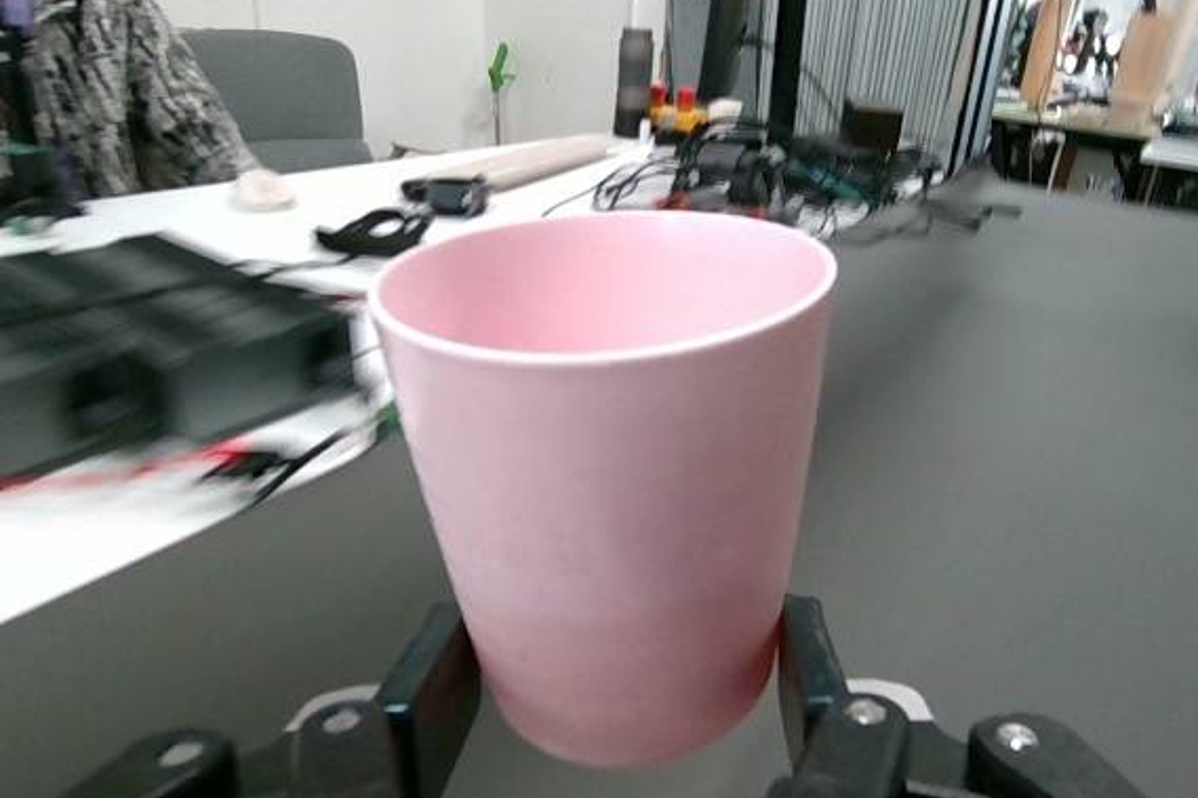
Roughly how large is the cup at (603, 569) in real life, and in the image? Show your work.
Real size ≈ 9.2 cm
Endpoints: (603, 215), (603, 765)
Size in the image = 765 - 215 = 550 px
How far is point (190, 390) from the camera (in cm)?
44.7
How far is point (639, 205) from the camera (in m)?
1.066
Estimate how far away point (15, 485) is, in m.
0.414
